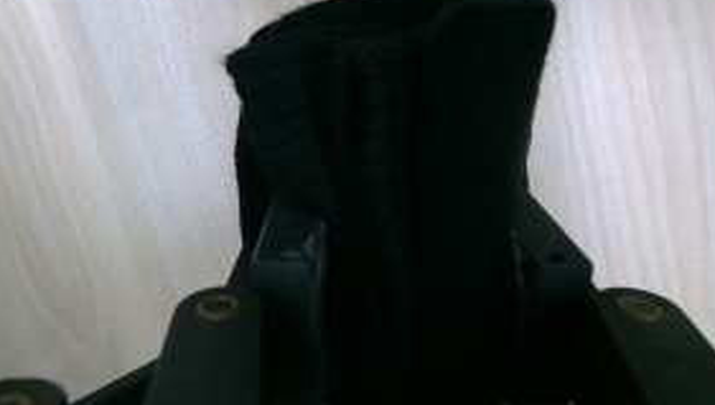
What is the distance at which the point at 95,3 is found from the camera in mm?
224

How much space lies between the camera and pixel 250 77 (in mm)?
82

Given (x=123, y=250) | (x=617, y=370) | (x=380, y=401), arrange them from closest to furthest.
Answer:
(x=617, y=370)
(x=380, y=401)
(x=123, y=250)

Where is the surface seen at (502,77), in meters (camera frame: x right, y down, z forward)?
(0.019, -0.017, 0.074)

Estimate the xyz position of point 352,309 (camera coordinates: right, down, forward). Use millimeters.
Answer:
(-1, 16, 85)

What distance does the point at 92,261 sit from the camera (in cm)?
25.1

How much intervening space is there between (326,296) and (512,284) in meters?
0.027

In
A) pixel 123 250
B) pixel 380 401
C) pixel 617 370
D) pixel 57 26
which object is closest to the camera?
pixel 617 370

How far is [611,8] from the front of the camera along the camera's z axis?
239 millimetres

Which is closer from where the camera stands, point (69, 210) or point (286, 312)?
point (286, 312)

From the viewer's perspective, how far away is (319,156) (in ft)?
0.269

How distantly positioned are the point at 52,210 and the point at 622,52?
0.263m

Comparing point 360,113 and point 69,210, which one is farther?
point 69,210

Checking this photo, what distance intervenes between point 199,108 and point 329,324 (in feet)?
0.581

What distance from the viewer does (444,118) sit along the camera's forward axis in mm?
74

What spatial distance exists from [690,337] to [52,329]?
268mm

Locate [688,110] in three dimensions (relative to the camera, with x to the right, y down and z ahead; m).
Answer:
(0.151, -0.042, 0.252)

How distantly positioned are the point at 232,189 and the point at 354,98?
7.01 inches

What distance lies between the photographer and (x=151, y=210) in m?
0.247

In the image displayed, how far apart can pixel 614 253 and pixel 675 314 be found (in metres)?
0.213

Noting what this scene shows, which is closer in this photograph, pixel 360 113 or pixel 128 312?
pixel 360 113

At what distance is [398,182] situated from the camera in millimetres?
79

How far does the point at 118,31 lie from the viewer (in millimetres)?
228
